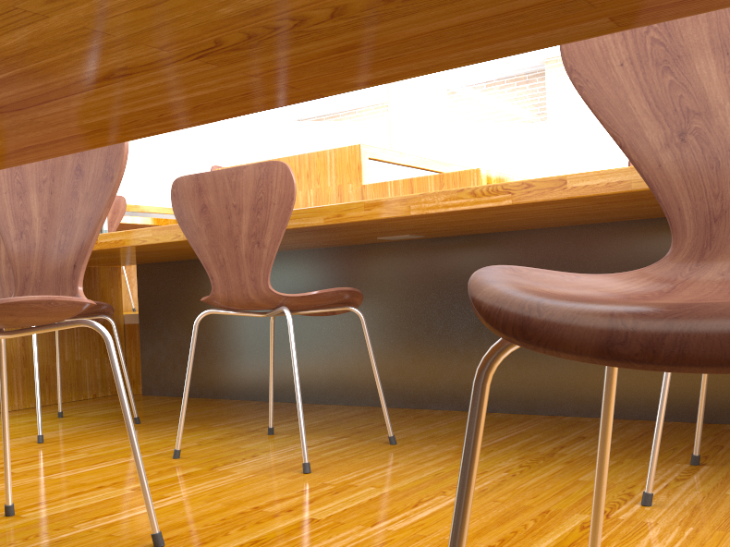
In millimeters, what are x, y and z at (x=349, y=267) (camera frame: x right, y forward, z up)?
(-53, 2839, 20)

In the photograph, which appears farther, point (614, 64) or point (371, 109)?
point (371, 109)

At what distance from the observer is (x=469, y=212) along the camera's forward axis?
186 cm

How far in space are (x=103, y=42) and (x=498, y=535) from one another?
1.00m

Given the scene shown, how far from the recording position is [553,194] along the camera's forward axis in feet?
5.50

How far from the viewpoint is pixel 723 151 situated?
76 cm

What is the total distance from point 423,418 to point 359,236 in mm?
589

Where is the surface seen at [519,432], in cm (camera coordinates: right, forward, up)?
(41, 217, -42)

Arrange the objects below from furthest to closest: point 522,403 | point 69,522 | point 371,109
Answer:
1. point 371,109
2. point 522,403
3. point 69,522

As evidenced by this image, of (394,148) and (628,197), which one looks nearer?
(628,197)

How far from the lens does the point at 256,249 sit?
1.88m

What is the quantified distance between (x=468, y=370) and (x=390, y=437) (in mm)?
591

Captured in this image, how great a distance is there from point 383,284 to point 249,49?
2.21 meters

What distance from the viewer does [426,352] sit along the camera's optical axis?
8.76 ft

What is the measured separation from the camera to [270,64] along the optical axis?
1.99ft

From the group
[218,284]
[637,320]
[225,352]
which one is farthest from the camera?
[225,352]

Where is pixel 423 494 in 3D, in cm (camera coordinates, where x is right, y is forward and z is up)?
(11, 155, -42)

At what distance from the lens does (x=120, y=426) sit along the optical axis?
8.43ft

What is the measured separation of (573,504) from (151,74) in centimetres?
112

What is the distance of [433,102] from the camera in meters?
5.77

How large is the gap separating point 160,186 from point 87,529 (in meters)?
8.65

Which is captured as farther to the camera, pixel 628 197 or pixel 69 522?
pixel 628 197

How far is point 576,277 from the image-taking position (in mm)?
764
